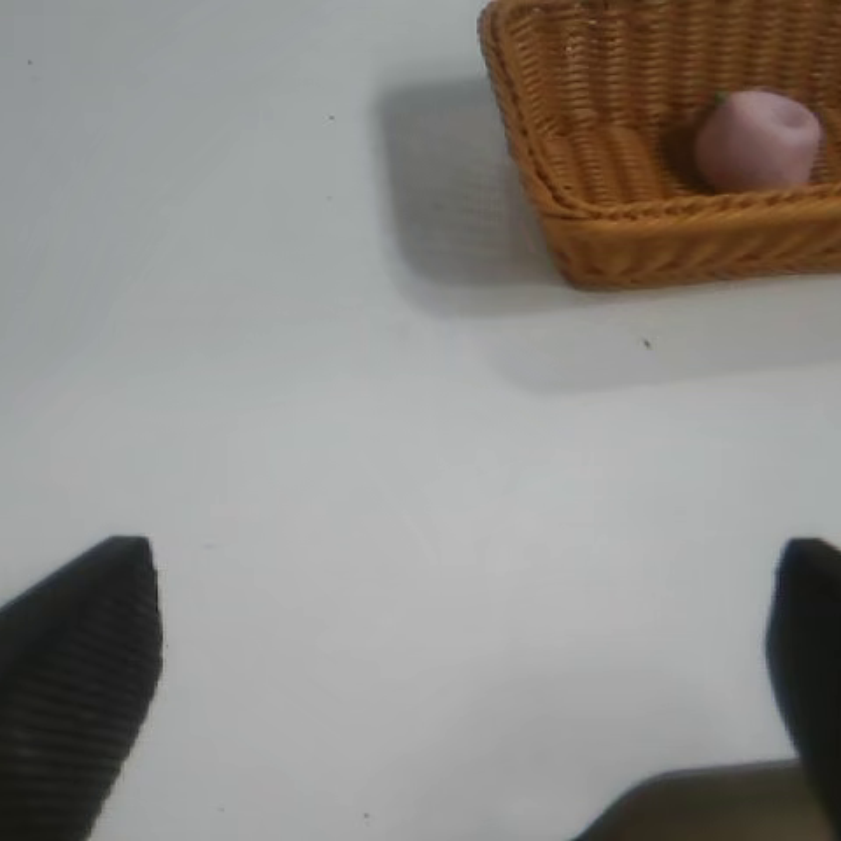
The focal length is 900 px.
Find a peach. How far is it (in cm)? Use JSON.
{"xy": [754, 141], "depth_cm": 44.1}
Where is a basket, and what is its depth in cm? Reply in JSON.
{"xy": [691, 226], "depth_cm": 37.1}
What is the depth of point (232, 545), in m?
0.357
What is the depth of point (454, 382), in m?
0.406
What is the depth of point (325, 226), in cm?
46.2
